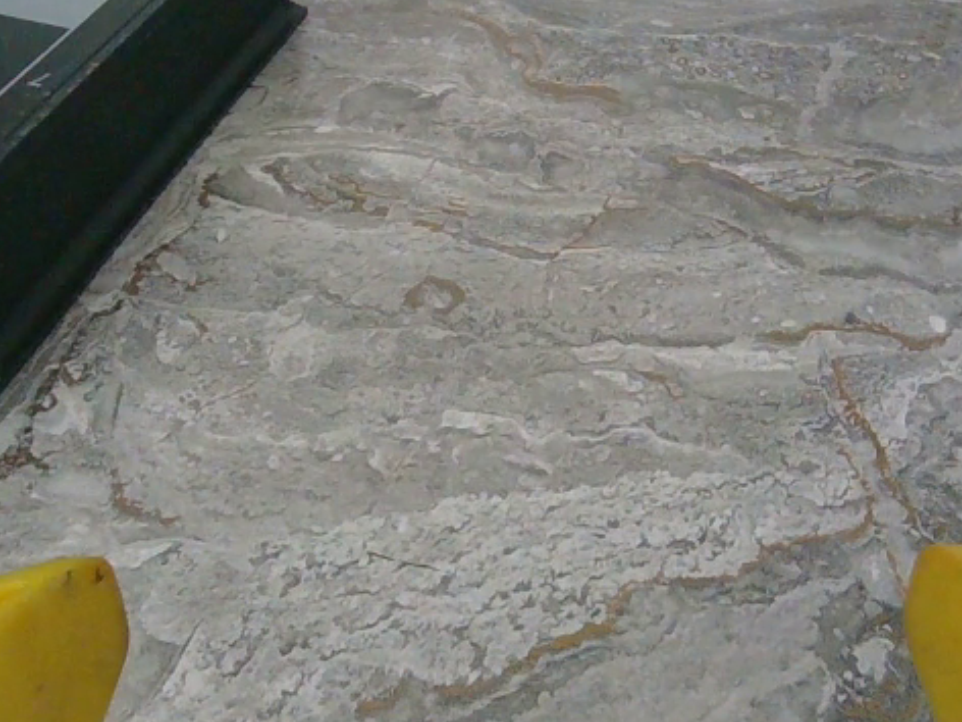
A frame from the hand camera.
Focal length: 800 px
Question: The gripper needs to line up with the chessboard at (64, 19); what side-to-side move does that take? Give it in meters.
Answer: My estimate is 0.11m left.

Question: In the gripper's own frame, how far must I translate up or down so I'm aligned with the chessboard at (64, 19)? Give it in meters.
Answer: It's 0.05m up in the gripper's frame.

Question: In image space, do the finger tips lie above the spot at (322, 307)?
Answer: No.

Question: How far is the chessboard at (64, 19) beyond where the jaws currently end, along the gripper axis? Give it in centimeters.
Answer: About 14cm, forward only.

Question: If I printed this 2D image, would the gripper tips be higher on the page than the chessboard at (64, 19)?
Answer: No.

